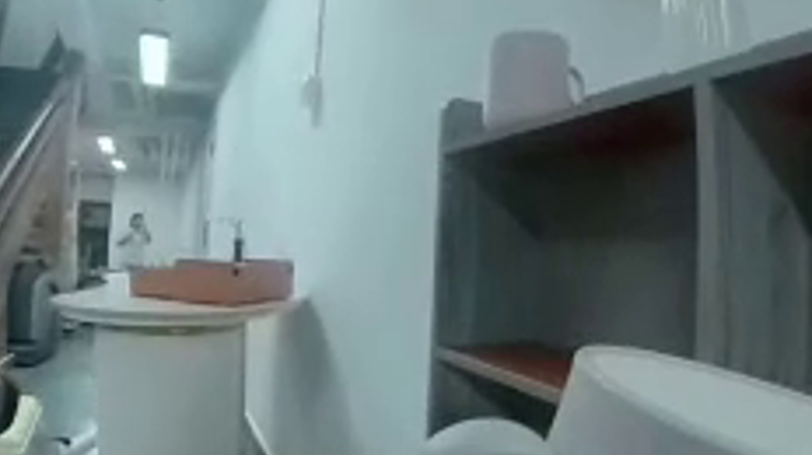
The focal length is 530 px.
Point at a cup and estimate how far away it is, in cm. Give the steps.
Location: (533, 82)
Edge pixels: (488, 78), (579, 78)
Span in pixels = 579 − 488 = 91 px
Physical span ≈ 8.9 cm
Distance = focal length × physical span ÷ span in pixels = 530 × 8.9 ÷ 91 = 51.8 cm
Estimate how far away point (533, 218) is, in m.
0.603
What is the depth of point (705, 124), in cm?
28.4
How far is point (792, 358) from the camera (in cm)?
30.7
